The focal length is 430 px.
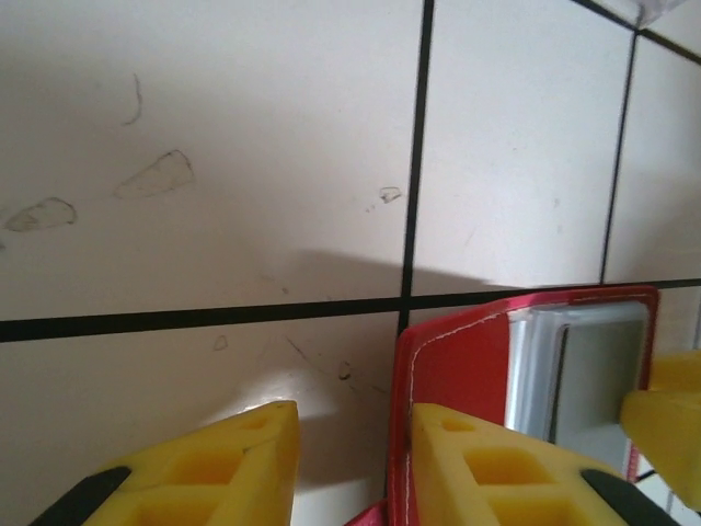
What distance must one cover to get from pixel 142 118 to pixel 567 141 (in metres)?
0.135

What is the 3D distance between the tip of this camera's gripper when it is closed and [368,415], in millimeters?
30

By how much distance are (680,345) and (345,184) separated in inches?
8.42

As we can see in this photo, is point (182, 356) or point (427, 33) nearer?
point (182, 356)

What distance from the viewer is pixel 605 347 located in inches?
6.07

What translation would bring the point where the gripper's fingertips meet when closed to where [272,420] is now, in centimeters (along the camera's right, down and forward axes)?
(-1.6, -0.5, -1.3)

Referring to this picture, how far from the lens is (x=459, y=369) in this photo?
0.119 m

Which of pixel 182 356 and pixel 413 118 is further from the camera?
pixel 413 118

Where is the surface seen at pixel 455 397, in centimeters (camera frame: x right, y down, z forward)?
(2.9, 3.6, 11.9)

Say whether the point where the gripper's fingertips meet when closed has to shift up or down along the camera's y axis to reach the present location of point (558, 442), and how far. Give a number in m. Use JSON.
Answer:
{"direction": "down", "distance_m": 0.026}

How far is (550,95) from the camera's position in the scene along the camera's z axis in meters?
0.142

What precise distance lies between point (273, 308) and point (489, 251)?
73 millimetres

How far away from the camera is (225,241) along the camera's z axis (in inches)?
3.73

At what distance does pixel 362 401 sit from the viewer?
0.395 feet

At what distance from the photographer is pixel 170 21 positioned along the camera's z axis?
83mm

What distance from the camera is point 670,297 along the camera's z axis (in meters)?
0.207

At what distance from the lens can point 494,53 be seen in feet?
0.417

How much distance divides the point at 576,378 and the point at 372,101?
0.374ft

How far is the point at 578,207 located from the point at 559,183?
0.016 meters

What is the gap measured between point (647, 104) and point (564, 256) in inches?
2.97

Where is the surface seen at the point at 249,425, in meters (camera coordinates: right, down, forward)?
(-0.018, 0.029, 0.079)

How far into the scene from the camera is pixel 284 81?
0.317 feet

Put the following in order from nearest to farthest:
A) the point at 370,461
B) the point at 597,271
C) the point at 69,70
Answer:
1. the point at 69,70
2. the point at 370,461
3. the point at 597,271

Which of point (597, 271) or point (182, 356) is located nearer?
point (182, 356)

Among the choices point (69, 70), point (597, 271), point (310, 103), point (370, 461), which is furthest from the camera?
point (597, 271)

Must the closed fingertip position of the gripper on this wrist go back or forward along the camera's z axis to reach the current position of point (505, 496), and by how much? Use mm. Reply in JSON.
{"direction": "back", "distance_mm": 36}

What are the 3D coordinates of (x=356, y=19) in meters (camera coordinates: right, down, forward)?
(0.002, -0.059, 0.103)
